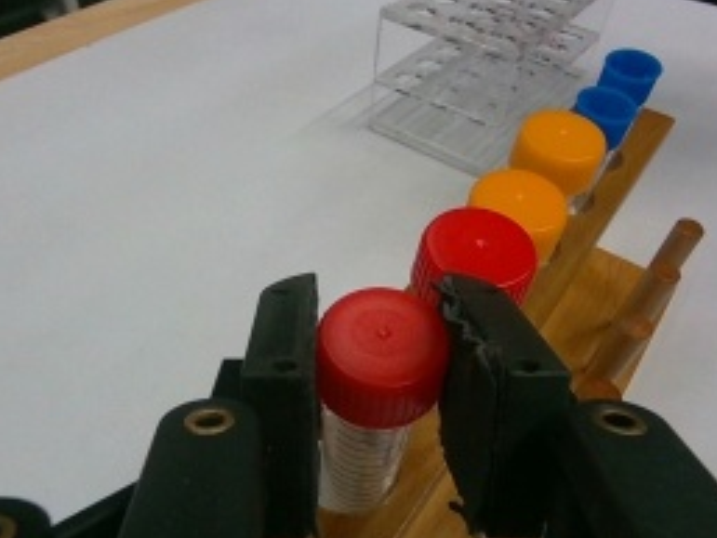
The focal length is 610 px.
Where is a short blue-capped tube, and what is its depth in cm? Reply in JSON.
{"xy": [631, 73], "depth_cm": 18.1}
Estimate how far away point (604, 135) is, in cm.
14.7
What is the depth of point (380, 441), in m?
0.096
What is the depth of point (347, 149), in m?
0.358
